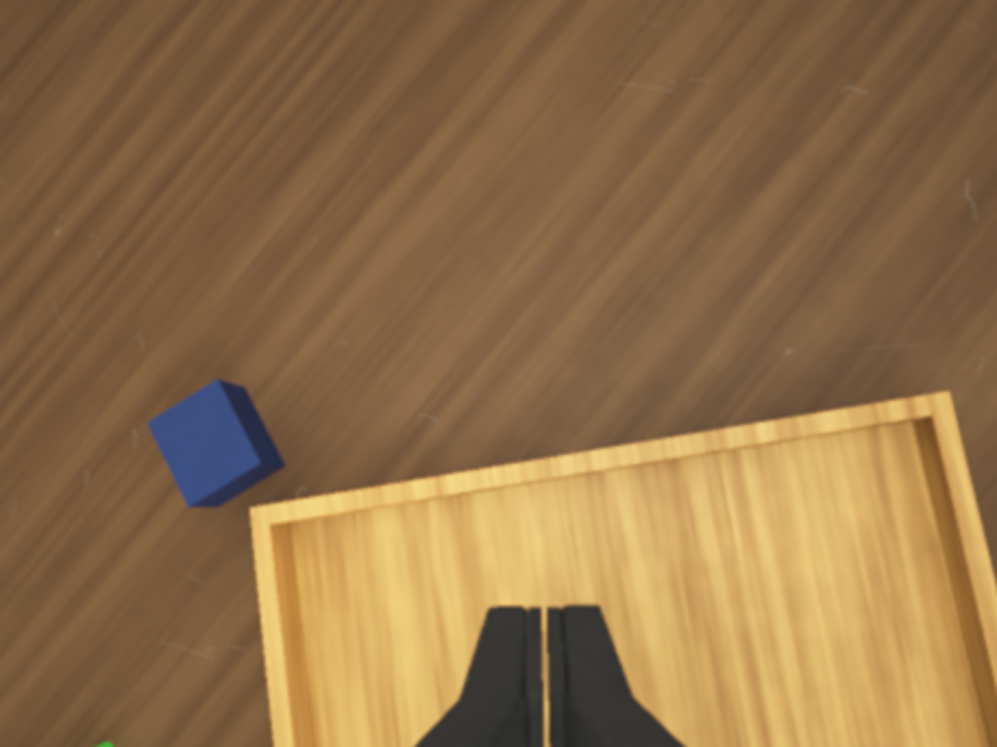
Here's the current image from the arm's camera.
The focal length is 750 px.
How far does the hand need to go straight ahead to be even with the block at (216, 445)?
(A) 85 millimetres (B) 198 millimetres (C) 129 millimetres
C
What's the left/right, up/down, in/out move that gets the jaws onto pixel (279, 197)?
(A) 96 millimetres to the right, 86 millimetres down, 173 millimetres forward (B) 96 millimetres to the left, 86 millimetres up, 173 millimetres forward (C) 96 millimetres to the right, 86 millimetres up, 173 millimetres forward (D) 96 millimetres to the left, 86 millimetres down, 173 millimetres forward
B
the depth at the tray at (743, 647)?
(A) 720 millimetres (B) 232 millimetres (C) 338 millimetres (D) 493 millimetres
B
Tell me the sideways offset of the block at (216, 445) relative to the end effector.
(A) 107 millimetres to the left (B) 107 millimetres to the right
A
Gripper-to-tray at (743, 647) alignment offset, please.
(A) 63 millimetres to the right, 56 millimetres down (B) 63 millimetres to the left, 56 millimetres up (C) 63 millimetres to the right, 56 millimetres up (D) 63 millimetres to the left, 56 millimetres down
A
